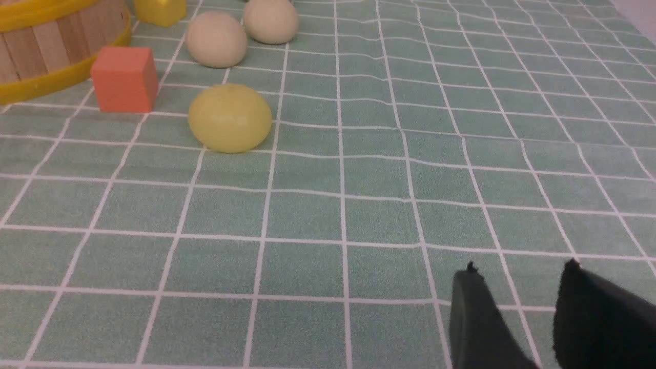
Does the orange foam cube at <124, 79> measure less than 2.5 cm in width? Answer yes or no.
No
hey, in this photo is the pale yellow rounded bun at <230, 119> on the left or right side of the orange foam cube at <124, 79>?
Right
